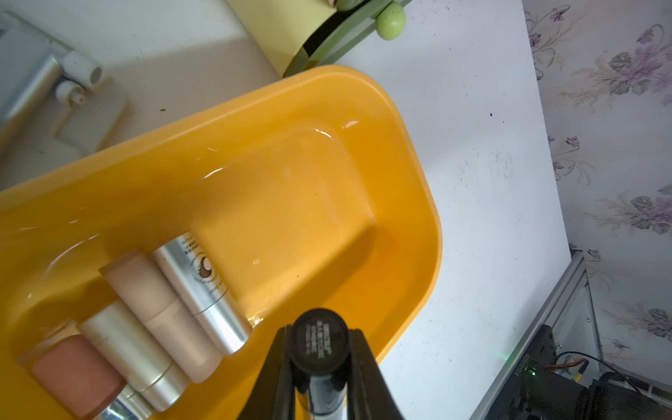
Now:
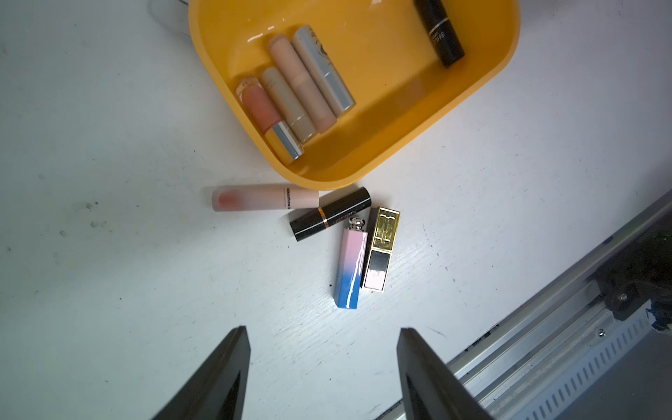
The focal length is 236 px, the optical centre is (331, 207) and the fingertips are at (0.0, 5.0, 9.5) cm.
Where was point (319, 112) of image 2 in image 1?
[196, 356]
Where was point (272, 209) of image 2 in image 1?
out of view
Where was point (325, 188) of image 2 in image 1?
out of view
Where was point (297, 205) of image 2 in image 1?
out of view
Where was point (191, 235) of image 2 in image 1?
out of view
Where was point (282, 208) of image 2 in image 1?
out of view
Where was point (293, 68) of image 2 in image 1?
[151, 302]
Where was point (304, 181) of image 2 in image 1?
out of view
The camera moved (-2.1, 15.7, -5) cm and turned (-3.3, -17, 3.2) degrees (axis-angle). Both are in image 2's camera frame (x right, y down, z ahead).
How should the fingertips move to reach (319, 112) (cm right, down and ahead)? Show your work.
Match in image 1: (196, 356)
Lens distortion: small
With the camera's turn undone = (196, 356) rotated by (3.3, 17, -3.2) degrees = (287, 328)
Parallax in y = 328 - 112 = 216 px
Pixels from centre = 328 - 207 = 121 px
Depth = (focal length * move down - pixels from centre * move ahead) / parallax = (236 * 15.7 - 121 * (-5)) / 216 = (3705.2 - (-605)) / 216 = 4310.2 / 216 = 20.0 cm
Right of the camera ≈ -1.1 cm
Down from the camera ≈ -7.5 cm
From the fingertips = (right, down, depth) - fingertips = (-1.1, -7.5, 20.0) - (0.0, 5.0, 9.5) = (-1.1, -12.5, 10.5) cm
If I closed now, would that point be between the fingertips? no
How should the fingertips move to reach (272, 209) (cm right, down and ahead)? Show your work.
Match in image 1: out of view, so can't triangulate
Estimated depth ≈ 21.2 cm
Right of the camera = (x - centre x) * depth / focal length = (272 - 331) * 21.2 / 236 = -5.3 cm
Down from the camera = (y - centre y) * depth / focal length = (209 - 207) * 21.2 / 236 = 0.2 cm
From the fingertips = (right, down, depth) - fingertips = (-5.3, 0.2, 21.2) - (0.0, 5.0, 9.5) = (-5.3, -4.8, 11.7) cm
If I closed now, would that point be between the fingertips? no
